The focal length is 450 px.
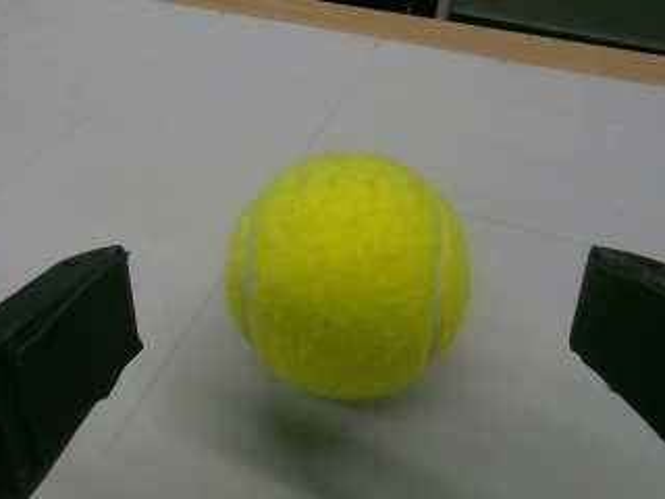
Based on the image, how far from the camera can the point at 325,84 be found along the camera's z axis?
0.860 feet

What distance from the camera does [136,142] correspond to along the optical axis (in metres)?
0.22

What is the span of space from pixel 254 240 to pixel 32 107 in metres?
0.21

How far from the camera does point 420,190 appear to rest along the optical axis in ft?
0.36

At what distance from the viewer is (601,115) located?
0.830 feet

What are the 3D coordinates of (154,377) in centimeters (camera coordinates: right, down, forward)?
(-5.6, 4.0, 13.8)

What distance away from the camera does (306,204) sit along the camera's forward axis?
0.10 meters

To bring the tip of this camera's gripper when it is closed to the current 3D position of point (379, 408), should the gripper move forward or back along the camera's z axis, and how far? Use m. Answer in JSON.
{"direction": "forward", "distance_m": 0.023}

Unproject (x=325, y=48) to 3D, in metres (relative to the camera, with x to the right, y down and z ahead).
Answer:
(-0.005, -0.130, 0.292)

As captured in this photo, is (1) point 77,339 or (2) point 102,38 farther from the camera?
(2) point 102,38

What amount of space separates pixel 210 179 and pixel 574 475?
0.17m

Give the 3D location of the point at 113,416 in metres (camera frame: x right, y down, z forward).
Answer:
(-0.065, 0.049, 0.130)

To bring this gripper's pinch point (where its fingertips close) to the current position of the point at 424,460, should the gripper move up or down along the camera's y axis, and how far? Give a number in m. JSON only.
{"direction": "down", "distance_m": 0.051}

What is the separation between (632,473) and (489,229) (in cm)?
9.5

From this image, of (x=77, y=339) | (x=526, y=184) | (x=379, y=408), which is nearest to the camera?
(x=77, y=339)

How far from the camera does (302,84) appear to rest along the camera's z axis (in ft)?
0.86

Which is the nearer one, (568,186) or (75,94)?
(568,186)

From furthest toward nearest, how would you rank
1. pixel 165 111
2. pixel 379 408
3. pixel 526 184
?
pixel 165 111 > pixel 526 184 > pixel 379 408

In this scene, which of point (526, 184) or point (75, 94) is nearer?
point (526, 184)

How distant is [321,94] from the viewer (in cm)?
25.4

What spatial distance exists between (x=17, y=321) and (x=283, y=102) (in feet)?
0.68

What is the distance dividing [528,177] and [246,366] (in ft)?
0.51

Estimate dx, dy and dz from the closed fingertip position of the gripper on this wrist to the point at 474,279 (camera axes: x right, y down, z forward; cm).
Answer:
(4.9, 0.3, 5.8)

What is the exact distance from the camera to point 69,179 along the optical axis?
0.20 m

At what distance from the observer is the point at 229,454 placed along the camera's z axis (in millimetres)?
125

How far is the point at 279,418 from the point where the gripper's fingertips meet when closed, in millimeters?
50

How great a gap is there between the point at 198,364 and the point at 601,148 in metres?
0.22
